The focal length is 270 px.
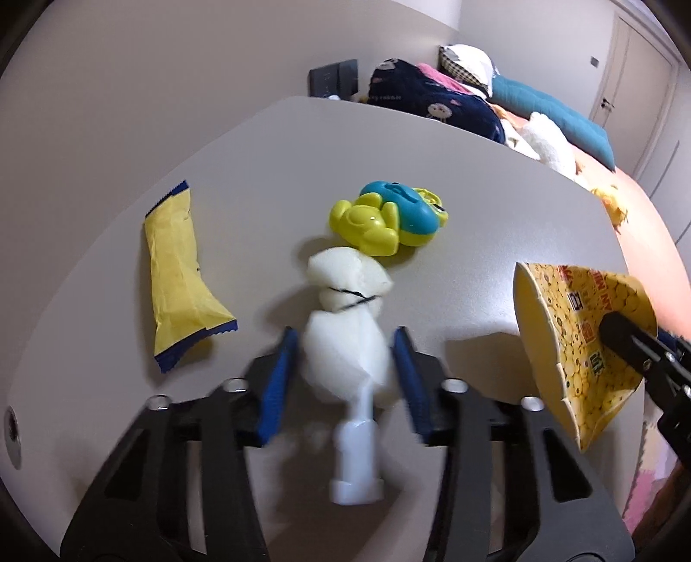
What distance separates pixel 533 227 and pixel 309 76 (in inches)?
15.96

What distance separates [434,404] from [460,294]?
90 mm

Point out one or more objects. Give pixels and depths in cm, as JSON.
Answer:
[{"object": "crumpled white plastic bottle", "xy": [345, 346], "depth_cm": 9.7}, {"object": "yellow snack wrapper", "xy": [179, 276], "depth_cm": 11.3}]

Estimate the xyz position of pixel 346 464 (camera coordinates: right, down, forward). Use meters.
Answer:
(0.000, 0.062, 0.072)

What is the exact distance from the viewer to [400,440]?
10.0 cm

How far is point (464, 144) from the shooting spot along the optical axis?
0.260 metres

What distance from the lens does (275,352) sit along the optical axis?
0.314 feet

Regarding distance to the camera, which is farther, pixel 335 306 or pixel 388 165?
pixel 388 165

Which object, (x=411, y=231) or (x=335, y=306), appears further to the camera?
(x=411, y=231)

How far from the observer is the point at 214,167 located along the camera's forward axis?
22.3 cm

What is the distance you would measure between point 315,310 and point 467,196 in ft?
0.513

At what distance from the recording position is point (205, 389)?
0.110m

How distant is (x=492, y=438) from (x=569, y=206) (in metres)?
0.280

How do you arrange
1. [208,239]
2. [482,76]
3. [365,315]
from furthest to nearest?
[482,76]
[208,239]
[365,315]

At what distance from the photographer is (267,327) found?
0.432ft

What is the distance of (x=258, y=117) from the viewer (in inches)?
11.73

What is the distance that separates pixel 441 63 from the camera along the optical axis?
1188mm

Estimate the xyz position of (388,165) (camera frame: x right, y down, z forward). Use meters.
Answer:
(0.037, -0.098, 0.221)
